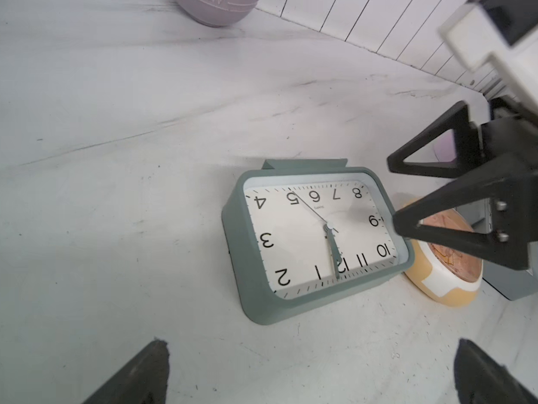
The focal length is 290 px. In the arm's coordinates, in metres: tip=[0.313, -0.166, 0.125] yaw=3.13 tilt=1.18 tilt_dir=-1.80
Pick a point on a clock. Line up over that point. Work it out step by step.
Clock: at (313, 242)
Spot straight below the gripper: (218, 387)
Gap right in the image ~ 0.048 m
Gap up in the image ~ 0.086 m
Image right, in the arm's axes = (cos(yaw), sin(yaw)) = (cos(3.13), sin(3.13)) = (-1.000, 0.012)
Image up, in the arm's axes = (-sin(yaw), cos(yaw)) = (-0.012, -1.000)
Move = gap right * image right + gap up * image up = 0.048 * (-1.000, 0.012) + 0.086 * (-0.012, -1.000) = (-0.049, -0.085) m
New position = tip + move = (0.313, -0.166) + (-0.049, -0.085) = (0.264, -0.251) m
Length of the move = sqrt((-0.049)**2 + (-0.085)**2) = 0.098 m
Lined up to begin with (within 0.02 m)? 0.098 >= 0.02, so no
